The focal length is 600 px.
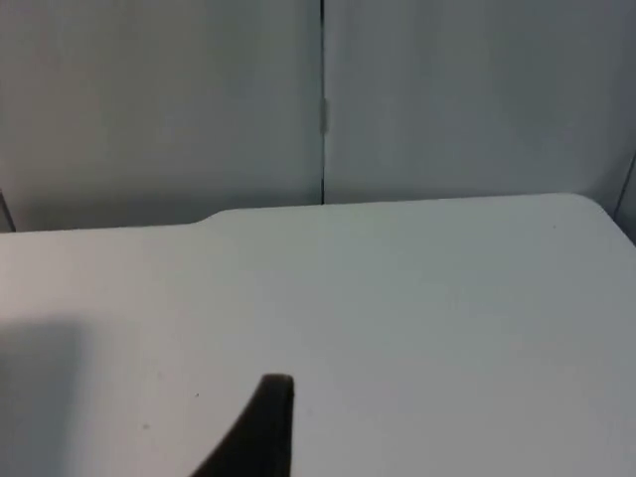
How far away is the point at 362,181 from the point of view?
80.8cm

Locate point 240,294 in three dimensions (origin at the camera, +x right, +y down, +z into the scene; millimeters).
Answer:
(-79, 41, 635)

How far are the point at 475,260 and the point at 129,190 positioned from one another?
446mm

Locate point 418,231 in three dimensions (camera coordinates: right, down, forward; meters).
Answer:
(0.124, -0.030, 0.734)

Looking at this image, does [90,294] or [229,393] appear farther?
[90,294]

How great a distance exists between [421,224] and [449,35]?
21.9cm

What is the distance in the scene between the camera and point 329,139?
764 mm

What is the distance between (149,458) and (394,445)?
193 millimetres

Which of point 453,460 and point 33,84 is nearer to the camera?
point 453,460

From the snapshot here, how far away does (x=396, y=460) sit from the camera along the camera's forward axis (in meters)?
0.479

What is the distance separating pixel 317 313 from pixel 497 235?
26.0 cm

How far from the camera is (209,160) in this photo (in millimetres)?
772

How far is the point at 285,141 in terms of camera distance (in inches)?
29.99

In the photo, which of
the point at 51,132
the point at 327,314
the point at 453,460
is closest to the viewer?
the point at 453,460

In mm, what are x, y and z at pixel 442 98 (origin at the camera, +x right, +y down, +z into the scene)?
(153, -191, 739)

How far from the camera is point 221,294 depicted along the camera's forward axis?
2.081ft

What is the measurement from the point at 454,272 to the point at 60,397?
413 millimetres

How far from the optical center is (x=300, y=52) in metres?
0.688

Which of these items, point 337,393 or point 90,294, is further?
point 90,294

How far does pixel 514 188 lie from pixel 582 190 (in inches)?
3.69

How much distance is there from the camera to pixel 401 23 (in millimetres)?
674

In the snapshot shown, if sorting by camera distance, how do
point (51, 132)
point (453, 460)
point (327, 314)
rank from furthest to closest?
1. point (51, 132)
2. point (327, 314)
3. point (453, 460)

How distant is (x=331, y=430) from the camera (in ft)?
1.640
